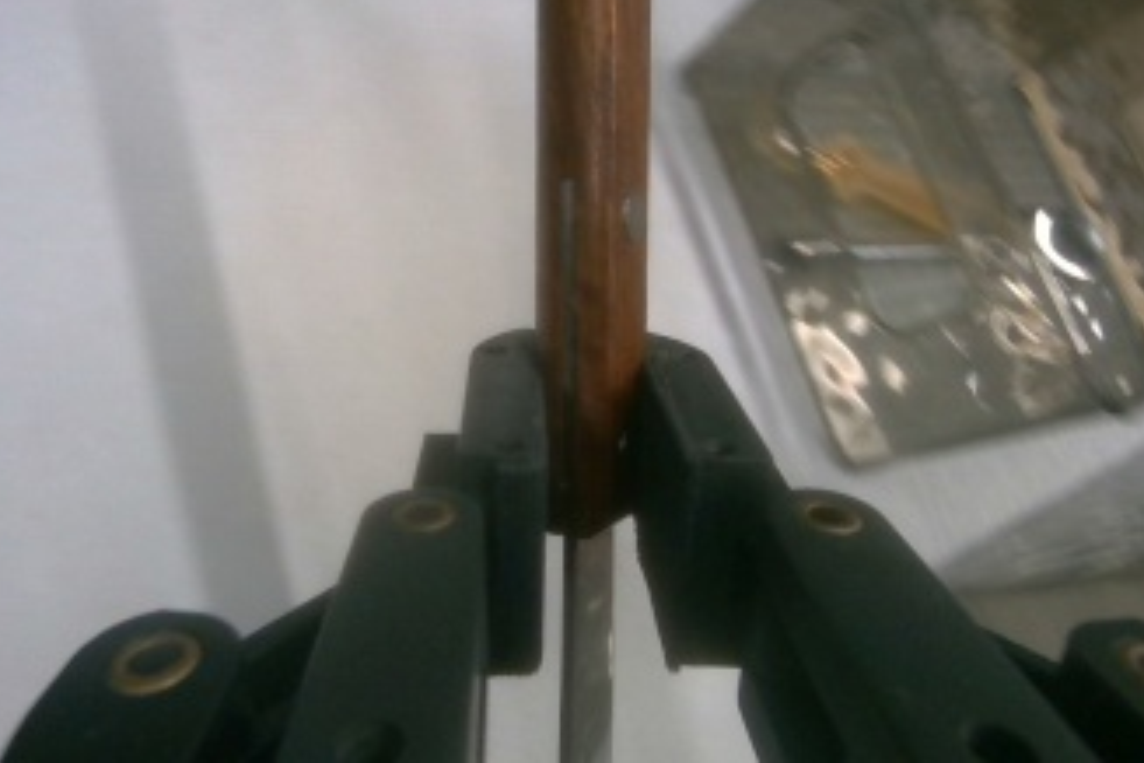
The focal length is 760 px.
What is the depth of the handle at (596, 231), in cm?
8.7
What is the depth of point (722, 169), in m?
0.252
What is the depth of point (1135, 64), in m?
0.359
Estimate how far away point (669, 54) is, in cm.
26.4
